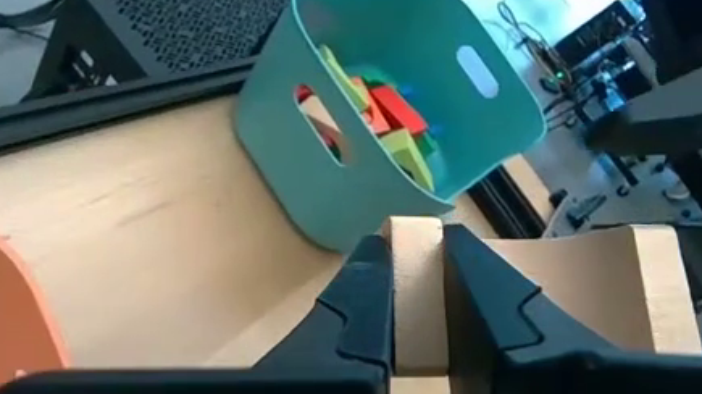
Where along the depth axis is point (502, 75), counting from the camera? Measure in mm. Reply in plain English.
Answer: The range from the camera to point (502, 75) is 526 millimeters.
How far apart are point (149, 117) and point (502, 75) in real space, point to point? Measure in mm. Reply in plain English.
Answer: Measured point to point, point (149, 117) and point (502, 75) are 344 millimeters apart.
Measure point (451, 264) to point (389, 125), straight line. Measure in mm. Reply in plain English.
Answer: The direct distance between point (451, 264) and point (389, 125) works out to 399 millimeters.
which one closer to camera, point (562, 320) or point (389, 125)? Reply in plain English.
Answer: For point (562, 320) versus point (389, 125), closer to the camera is point (562, 320).
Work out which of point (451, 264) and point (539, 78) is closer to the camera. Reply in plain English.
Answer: Between point (451, 264) and point (539, 78), the one closer to the camera is point (451, 264).
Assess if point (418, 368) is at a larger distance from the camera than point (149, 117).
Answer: nope
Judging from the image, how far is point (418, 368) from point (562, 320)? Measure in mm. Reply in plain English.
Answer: Point (562, 320) lies at a distance from point (418, 368) of about 27 millimeters.
